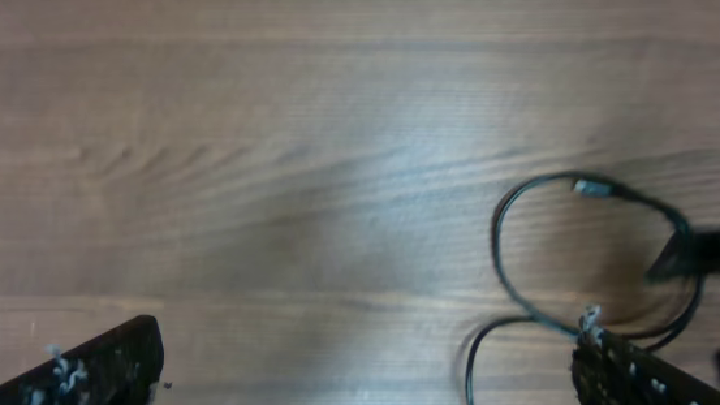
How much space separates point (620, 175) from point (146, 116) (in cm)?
40.6

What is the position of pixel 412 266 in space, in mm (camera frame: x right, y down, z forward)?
(44, 53, 354)

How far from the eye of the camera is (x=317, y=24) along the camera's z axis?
1.174 feet

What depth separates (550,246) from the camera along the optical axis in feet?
1.165

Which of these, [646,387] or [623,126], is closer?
[646,387]

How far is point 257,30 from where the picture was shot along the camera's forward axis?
14.08 inches

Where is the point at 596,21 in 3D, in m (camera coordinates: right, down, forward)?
(0.209, -0.159, 0.359)

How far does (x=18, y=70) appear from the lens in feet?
1.165

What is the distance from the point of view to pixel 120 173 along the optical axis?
0.354 meters

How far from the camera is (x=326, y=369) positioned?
35.2 centimetres

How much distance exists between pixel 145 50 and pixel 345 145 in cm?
18.6

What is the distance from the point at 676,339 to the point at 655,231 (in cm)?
9.4

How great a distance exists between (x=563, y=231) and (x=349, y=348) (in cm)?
20.6

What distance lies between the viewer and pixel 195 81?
356 millimetres

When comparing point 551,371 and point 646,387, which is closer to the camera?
point 646,387

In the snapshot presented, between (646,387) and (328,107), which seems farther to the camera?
(328,107)

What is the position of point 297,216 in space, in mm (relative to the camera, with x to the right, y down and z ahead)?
(-52, 12, 354)

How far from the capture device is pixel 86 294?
352mm

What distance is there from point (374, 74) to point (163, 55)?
178 millimetres

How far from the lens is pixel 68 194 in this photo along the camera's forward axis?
0.353 m
